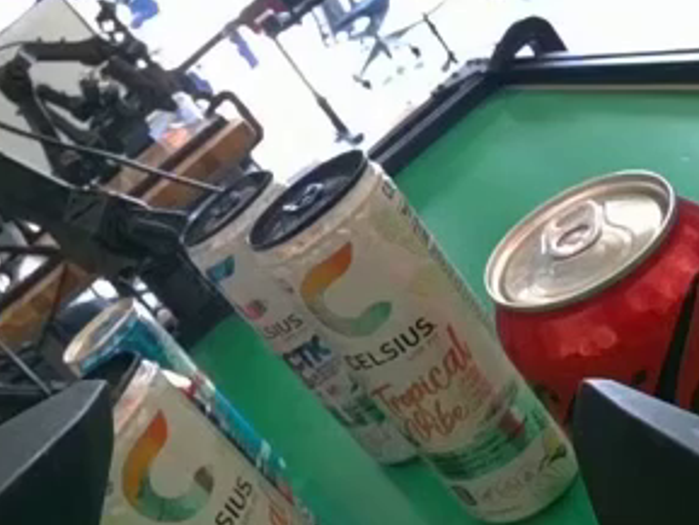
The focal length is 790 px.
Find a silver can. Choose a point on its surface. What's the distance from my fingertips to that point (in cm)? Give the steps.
Where the fingertips would meet: at (365, 429), depth ≈ 10.9 cm
Silver can: at (344, 245), depth ≈ 27.9 cm
Forward = object depth - fingertip depth = 27.9 - 10.9 = 17.0 cm
Right of the fingertips ≈ 0.9 cm
Down from the fingertips ≈ -3.6 cm
Distance = sqrt(forward^2 + right^2 + down^2) = sqrt(17.0^2 + 0.9^2 + (-3.6)^2) = 17.4 cm
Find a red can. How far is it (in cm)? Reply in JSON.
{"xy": [622, 291], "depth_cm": 19.6}
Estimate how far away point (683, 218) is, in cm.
20.2
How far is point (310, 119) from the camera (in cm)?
345.9
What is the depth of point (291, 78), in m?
3.45
